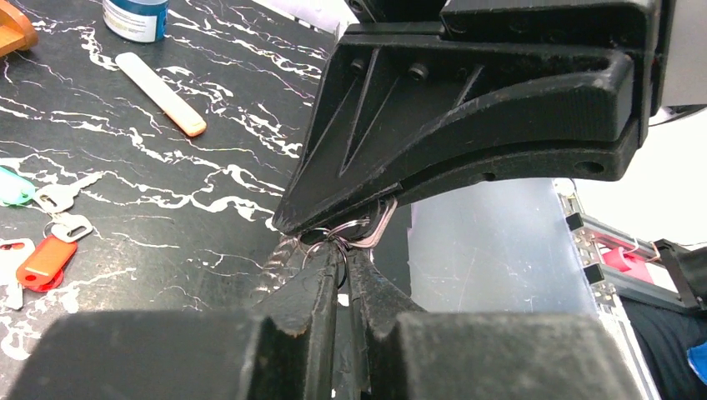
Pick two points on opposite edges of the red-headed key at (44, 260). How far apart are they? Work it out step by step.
True size ≈ 2.4 cm
Endpoints: (34, 251), (58, 272)
Size in the image = √((58 - 34)² + (272 - 251)²) = 32 px
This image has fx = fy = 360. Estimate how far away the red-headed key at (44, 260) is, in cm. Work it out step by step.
Depth = focal length · true size / size in the image = 360 · 2.4 / 32 = 27.0 cm
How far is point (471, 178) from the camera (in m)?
0.128
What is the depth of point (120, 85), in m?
0.379
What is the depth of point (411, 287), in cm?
42.9
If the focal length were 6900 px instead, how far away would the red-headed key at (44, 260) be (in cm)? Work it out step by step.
Depth = focal length · true size / size in the image = 6900 · 2.4 / 32 = 517.5 cm
